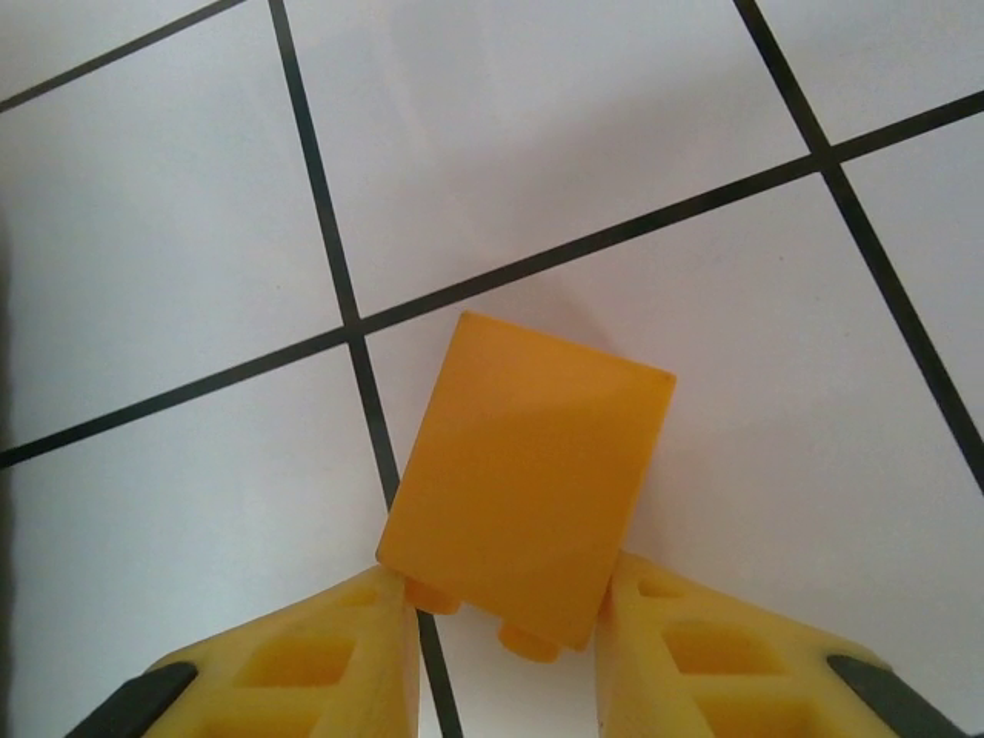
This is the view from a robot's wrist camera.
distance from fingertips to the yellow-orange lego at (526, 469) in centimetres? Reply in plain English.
Right now, the yellow-orange lego at (526, 469) is 2.5 cm from the gripper tips.
